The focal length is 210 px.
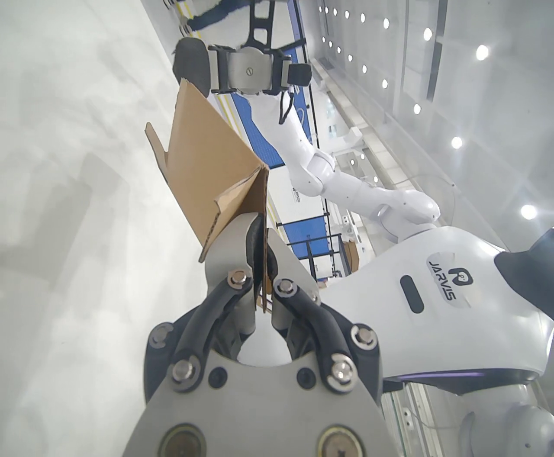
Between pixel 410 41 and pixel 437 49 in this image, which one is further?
pixel 410 41

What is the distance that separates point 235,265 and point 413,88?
564.5 cm

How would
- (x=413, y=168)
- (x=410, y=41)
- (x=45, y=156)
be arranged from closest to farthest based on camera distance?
(x=45, y=156), (x=410, y=41), (x=413, y=168)

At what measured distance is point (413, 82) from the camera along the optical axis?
386.4cm

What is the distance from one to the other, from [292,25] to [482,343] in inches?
120.24

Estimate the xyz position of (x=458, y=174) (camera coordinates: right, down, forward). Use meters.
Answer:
(3.522, -1.049, 3.552)

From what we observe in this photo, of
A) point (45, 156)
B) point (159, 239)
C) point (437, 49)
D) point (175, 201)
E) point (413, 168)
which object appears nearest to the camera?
point (45, 156)

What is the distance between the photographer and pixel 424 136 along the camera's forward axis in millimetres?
4067

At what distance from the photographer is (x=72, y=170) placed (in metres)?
0.22

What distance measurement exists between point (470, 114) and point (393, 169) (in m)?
1.94

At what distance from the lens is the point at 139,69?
36.1 centimetres

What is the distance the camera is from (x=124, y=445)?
0.677 ft

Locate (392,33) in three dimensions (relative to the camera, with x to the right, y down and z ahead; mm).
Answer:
(2591, -4012, 3835)

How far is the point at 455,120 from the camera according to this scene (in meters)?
3.28

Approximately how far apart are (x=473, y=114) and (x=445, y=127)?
599mm

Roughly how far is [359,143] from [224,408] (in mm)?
6613

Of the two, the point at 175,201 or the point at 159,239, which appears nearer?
the point at 159,239

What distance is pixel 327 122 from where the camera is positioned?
585.4 centimetres

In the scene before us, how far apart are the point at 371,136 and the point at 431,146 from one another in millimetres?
1698

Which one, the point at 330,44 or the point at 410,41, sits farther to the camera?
the point at 330,44

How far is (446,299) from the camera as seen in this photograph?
0.31 m

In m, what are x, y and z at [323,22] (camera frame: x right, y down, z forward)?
(1.631, -5.819, 5.355)

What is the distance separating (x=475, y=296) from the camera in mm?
296
